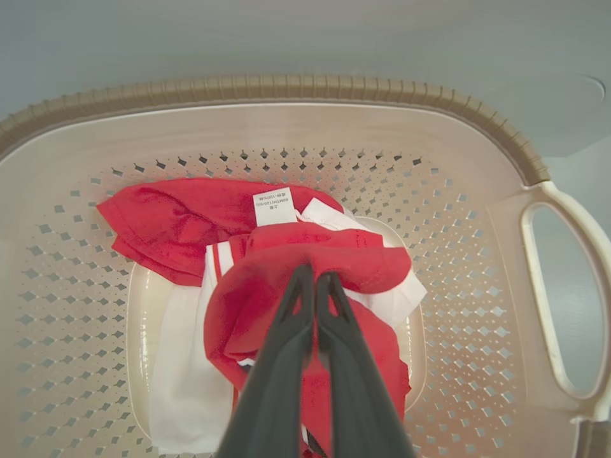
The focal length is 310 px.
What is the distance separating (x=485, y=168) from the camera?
0.451 feet

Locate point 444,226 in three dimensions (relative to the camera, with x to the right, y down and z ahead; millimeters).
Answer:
(76, -1, 165)

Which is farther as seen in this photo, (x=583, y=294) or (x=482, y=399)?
(x=583, y=294)

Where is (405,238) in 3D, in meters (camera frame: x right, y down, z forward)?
(0.065, 0.007, 0.198)

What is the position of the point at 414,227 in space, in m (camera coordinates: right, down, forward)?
(0.067, -0.001, 0.187)

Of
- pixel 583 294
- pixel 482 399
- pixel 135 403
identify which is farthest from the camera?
pixel 583 294

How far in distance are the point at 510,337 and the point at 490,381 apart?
25 mm

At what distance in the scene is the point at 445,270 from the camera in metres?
0.168

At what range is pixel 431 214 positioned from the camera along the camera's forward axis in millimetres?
172

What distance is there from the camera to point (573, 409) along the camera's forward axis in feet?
0.339

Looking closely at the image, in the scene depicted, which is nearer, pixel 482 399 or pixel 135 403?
pixel 482 399

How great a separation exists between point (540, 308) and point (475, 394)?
0.056 meters

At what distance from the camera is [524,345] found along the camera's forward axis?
124 mm

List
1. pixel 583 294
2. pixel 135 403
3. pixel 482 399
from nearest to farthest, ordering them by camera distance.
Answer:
pixel 482 399, pixel 135 403, pixel 583 294

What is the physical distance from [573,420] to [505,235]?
0.248 ft

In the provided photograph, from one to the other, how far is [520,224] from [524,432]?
0.088 meters

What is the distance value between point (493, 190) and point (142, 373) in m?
0.225

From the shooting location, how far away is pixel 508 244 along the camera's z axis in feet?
0.432

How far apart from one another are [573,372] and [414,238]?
0.246 meters

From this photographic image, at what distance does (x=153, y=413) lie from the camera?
184 millimetres

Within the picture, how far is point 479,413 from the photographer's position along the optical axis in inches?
5.47

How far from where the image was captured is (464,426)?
144mm
